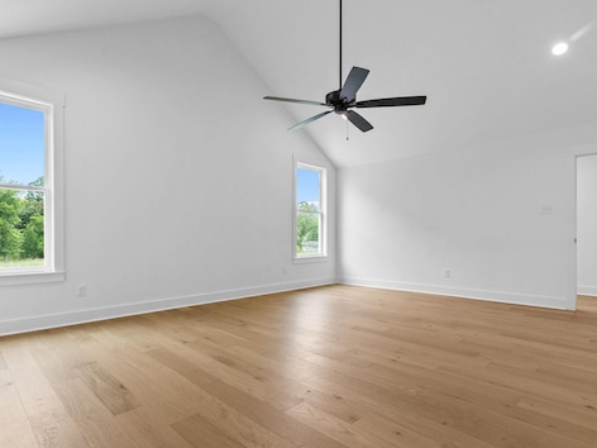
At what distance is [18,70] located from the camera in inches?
134

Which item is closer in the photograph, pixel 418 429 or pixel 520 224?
pixel 418 429

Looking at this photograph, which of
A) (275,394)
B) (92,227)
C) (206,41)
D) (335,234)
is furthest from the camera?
(335,234)

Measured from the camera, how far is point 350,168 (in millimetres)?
6913

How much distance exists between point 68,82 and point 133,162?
998mm

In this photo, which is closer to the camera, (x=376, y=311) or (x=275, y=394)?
(x=275, y=394)

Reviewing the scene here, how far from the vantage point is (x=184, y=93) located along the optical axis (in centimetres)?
473

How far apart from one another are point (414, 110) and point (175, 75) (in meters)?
3.35

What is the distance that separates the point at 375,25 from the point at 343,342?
3640 mm

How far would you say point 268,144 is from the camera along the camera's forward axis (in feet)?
19.0

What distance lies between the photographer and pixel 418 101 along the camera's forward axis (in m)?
2.83

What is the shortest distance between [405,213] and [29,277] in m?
5.34

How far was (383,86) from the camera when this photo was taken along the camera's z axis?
5006 millimetres

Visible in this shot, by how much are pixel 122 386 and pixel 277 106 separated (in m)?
4.91

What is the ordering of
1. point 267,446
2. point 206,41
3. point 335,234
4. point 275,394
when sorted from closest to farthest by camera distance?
point 267,446, point 275,394, point 206,41, point 335,234

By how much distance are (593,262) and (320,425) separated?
614 centimetres

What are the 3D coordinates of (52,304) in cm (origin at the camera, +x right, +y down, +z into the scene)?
(-252, 83, 350)

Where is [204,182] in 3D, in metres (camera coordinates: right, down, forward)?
(-1.31, -0.56, 4.88)

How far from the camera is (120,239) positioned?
4.03 metres

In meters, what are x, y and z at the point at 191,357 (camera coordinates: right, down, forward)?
(-0.83, 1.04, 2.66)

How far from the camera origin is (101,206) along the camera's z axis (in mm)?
3902

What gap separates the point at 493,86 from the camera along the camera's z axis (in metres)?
4.52

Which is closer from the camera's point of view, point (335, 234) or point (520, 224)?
point (520, 224)
